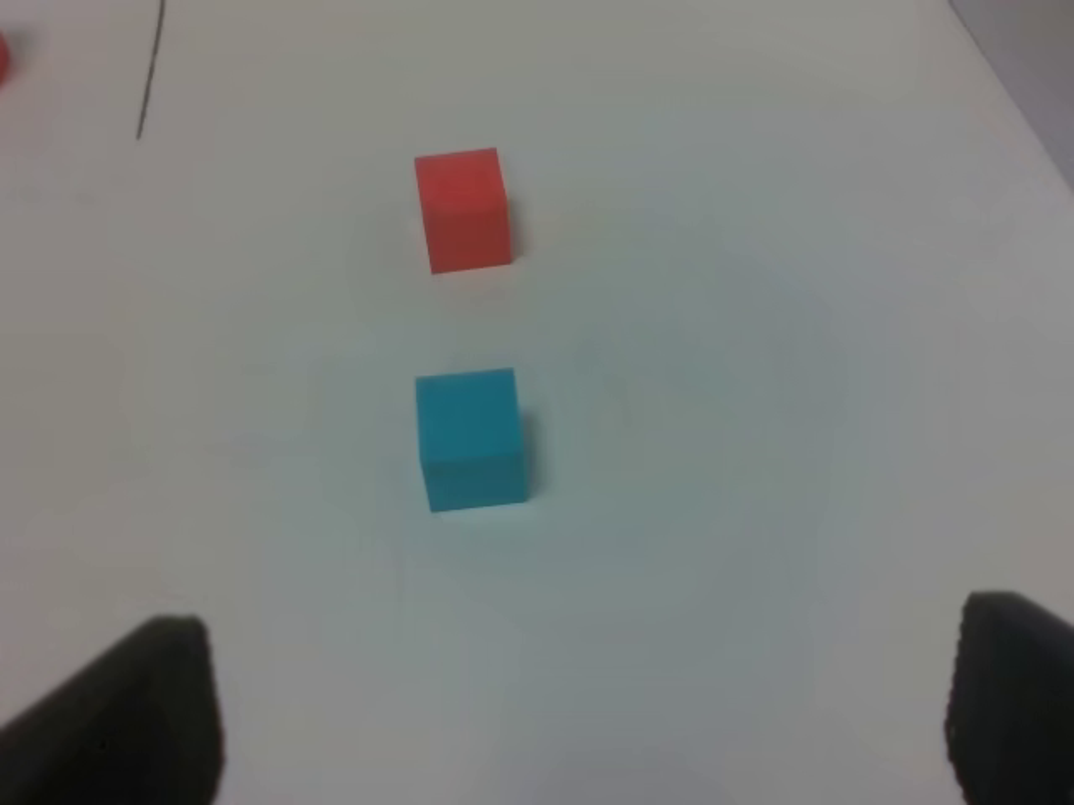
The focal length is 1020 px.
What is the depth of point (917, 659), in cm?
39.1
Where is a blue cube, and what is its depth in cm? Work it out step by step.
Position in the image: (472, 438)
Edges: (464, 373), (479, 507)
Size in pixels = √((479 - 464)² + (507 - 373)²) = 135 px
Physical size ≈ 5.6 cm
Depth = focal length × physical size / size in pixels = 1020 × 5.6 / 135 = 42.3 cm
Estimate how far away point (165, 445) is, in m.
0.452
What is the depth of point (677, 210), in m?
0.548
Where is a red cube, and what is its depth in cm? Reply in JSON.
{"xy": [462, 210], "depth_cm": 48.2}
